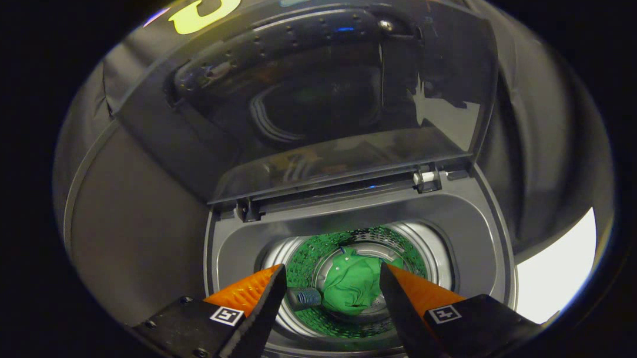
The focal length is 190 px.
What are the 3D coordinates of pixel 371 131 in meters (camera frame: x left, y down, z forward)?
(-0.046, -0.050, 0.162)

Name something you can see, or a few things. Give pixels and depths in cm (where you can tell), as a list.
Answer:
- green garment [352, 285]
- top-loading washing machine [478, 238]: 14.6 cm
- steel drum [425, 250]

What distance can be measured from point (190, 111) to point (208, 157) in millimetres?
68

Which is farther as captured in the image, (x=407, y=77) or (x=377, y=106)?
(x=377, y=106)

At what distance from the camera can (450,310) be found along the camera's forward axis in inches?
2.00

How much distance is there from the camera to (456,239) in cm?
19.4

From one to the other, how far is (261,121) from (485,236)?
25.3 centimetres

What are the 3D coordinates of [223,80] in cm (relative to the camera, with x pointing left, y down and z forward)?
(7.4, -8.7, 11.4)

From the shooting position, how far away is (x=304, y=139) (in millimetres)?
172

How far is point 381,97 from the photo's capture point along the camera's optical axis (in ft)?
0.44

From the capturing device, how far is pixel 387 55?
0.10 m

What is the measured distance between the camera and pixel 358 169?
0.20m

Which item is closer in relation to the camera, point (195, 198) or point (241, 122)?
point (241, 122)

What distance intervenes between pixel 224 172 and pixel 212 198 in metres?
0.07

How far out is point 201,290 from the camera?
19.6 cm

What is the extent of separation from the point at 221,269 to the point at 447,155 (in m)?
0.34

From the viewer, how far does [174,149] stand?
6.69 inches

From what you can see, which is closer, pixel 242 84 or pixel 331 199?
pixel 242 84
